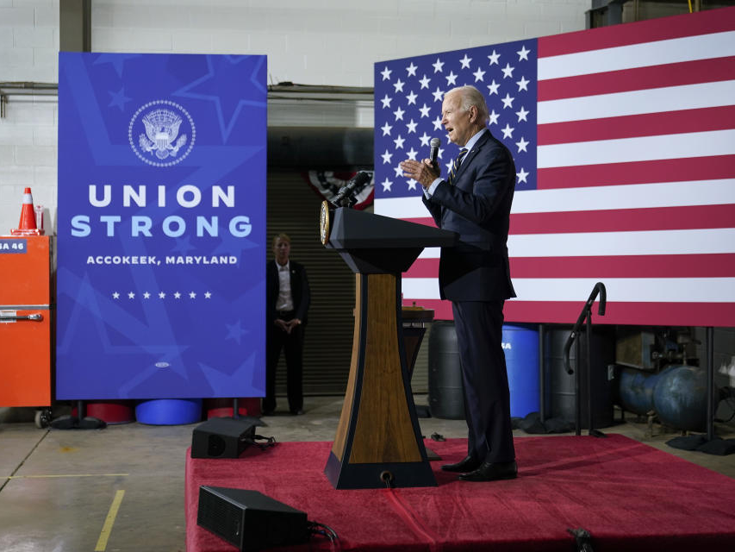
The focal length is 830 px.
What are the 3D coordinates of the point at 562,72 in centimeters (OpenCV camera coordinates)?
(146, -152, 624)

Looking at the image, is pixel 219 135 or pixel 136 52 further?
pixel 136 52

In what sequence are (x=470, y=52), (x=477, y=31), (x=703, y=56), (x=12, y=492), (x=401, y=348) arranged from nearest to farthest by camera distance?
(x=401, y=348)
(x=12, y=492)
(x=703, y=56)
(x=470, y=52)
(x=477, y=31)

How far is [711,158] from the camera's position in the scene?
18.4ft

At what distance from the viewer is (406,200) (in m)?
6.92

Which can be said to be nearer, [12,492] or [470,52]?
[12,492]

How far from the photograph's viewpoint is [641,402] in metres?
6.43

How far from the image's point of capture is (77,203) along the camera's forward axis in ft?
21.2

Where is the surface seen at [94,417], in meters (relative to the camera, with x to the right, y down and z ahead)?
(-2.17, 1.13, 6.59)

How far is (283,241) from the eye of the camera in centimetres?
744

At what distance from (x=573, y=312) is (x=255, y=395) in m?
2.56

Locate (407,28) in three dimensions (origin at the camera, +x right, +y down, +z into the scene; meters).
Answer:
(0.40, -2.46, 8.27)

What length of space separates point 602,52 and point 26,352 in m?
4.93

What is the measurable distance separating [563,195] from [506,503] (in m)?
3.67

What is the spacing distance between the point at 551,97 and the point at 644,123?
0.75 metres

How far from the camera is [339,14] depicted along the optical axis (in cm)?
816

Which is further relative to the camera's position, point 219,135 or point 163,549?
point 219,135

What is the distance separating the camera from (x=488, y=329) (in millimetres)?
3243

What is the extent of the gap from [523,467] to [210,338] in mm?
3525

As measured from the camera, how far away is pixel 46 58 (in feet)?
25.1

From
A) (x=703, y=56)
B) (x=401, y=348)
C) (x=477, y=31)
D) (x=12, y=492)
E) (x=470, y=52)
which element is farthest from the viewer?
(x=477, y=31)

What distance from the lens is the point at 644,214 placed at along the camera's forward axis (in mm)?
5863

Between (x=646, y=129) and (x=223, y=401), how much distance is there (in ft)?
12.8
